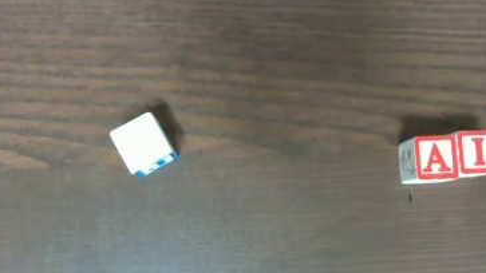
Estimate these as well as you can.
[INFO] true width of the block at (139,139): 2.9 centimetres
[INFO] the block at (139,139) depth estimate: 27.6 centimetres
